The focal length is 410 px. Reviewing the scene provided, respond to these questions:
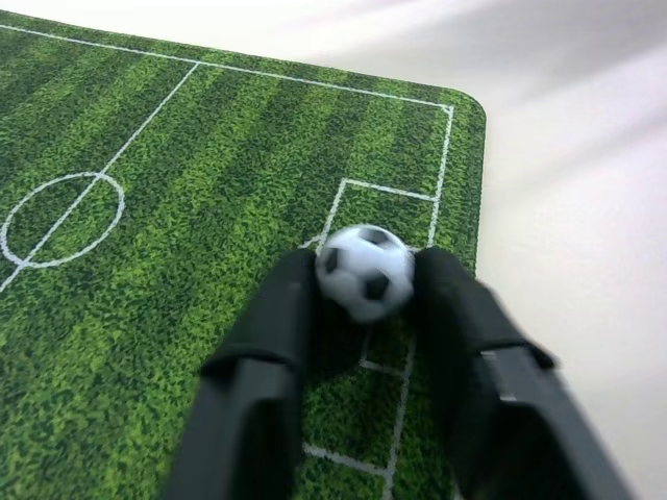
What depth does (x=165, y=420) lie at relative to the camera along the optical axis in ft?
0.280

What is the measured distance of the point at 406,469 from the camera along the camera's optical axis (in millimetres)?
78

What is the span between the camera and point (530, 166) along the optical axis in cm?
13.3

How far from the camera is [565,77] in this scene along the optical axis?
0.166 metres

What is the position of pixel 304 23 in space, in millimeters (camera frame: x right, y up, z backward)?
(-14, 112, -200)

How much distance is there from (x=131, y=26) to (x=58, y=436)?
19.6cm

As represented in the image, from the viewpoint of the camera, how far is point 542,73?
0.550ft

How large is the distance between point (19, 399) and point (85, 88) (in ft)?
0.424

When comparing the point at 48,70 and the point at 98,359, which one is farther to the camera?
the point at 48,70

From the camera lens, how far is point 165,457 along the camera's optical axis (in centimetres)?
8.1

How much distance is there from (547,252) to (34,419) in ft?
0.420

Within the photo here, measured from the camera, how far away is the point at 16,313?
0.330 feet

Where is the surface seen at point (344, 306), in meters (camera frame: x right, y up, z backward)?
(0.002, -0.011, -0.085)

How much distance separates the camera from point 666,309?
0.332 ft

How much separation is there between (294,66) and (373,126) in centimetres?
5.2

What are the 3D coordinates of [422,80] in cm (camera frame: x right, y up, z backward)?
(3.6, 6.9, -16.4)

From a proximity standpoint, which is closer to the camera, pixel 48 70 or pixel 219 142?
pixel 219 142

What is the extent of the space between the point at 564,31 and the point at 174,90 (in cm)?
17.8

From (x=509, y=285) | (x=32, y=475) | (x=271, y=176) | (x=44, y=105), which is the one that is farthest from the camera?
(x=44, y=105)

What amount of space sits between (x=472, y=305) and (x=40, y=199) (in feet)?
0.421

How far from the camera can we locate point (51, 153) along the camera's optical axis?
138 mm

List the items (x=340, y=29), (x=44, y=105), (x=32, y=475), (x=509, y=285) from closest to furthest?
(x=32, y=475) → (x=509, y=285) → (x=44, y=105) → (x=340, y=29)

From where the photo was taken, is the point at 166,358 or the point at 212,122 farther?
the point at 212,122
